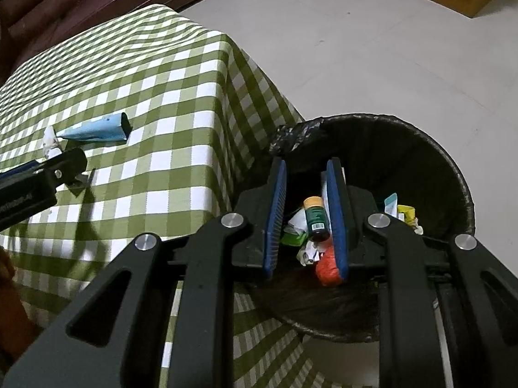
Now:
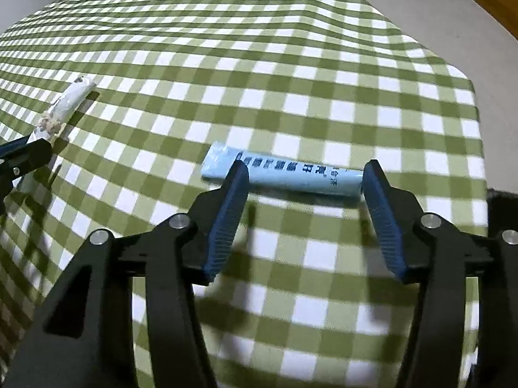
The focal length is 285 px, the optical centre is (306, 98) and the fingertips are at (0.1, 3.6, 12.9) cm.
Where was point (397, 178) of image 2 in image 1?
[145, 117]
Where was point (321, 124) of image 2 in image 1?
[112, 104]
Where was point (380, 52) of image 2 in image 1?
[166, 46]
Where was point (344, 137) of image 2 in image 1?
[123, 105]
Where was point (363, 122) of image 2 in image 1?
[133, 92]
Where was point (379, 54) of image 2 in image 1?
[164, 47]
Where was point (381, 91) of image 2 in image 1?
[148, 69]
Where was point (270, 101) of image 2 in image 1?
[90, 103]
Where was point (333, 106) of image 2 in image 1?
[119, 90]
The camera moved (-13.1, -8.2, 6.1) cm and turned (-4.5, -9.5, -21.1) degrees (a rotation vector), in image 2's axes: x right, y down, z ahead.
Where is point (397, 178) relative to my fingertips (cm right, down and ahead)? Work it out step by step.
Match in image 1: (145, 117)
Lens distortion: too large to triangulate
Depth ≈ 14.1 cm
Right of the camera ≈ 4.8 cm
Down from the camera ≈ 4.3 cm
Offset = (right, down, depth) - fingertips = (4.8, 4.3, 14.1) - (0.1, 3.6, 12.9) = (4.7, 0.7, 1.2) cm
If I closed now, would that point be between the fingertips? maybe
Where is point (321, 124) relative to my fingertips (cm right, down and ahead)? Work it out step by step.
Match in image 1: (112, 104)
Lens distortion: too large to triangulate
Depth ≈ 16.6 cm
Right of the camera = (x - centre x) * depth / focal length = (321 - 306) * 16.6 / 285 = 0.9 cm
Down from the camera = (y - centre y) * depth / focal length = (124 - 98) * 16.6 / 285 = 1.5 cm
Offset = (right, down, depth) - fingertips = (0.9, 1.5, 16.6) - (0.1, 3.6, 12.9) = (0.8, -2.1, 3.7) cm
If I closed now, would that point be between the fingertips? no
